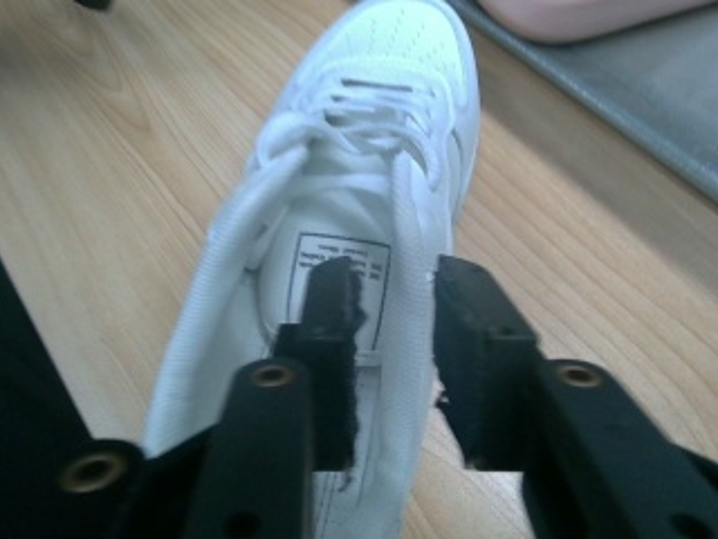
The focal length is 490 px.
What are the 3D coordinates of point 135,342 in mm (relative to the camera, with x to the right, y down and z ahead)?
(-104, 34, 225)

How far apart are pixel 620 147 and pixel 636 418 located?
245 millimetres

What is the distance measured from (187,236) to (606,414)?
22.3 centimetres

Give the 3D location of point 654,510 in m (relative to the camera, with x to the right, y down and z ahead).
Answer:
(0.029, 0.024, 0.049)

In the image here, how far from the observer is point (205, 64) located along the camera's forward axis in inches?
11.84

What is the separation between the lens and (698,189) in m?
0.251

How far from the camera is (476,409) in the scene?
0.257ft

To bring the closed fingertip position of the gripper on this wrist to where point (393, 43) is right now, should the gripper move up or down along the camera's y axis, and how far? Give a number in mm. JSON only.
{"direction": "up", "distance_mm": 98}

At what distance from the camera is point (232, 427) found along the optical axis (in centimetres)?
6.2

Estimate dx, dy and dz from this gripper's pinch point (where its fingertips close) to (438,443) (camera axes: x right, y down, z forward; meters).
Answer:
(0.026, 0.066, 0.091)

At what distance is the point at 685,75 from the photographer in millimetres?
284

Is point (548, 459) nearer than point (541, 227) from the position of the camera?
Yes

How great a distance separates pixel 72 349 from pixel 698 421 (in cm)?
27.8

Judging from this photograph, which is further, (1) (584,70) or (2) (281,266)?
(1) (584,70)

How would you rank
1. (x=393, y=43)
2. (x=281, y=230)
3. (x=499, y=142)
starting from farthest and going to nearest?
(x=499, y=142)
(x=393, y=43)
(x=281, y=230)

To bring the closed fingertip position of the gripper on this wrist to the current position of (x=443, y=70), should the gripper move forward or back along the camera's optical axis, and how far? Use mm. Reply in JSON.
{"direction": "forward", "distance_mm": 81}

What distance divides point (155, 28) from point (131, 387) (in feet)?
0.772

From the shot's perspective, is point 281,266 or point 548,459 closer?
point 548,459

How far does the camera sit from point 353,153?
0.168 m

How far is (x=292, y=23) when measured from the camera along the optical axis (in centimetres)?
31.4

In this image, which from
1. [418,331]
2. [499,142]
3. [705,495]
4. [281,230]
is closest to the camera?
[705,495]

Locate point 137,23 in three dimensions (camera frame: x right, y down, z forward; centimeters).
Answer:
(-14.6, -16.2, 31.8)

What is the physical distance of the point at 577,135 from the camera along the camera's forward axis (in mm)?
270

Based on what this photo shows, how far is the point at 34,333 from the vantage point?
0.314 metres

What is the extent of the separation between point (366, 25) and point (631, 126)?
16.0 cm

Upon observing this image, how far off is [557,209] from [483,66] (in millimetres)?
105

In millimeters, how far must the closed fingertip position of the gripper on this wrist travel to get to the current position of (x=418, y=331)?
17
